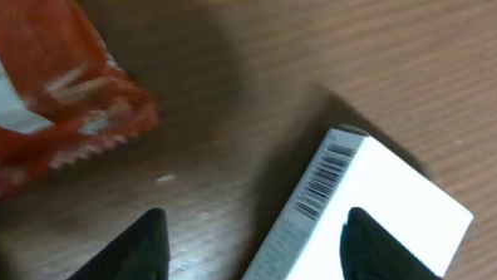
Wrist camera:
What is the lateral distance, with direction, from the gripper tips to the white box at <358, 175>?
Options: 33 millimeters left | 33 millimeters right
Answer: 33 millimeters right
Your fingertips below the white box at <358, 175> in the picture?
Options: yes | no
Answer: yes
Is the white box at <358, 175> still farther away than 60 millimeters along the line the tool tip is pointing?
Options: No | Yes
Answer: No
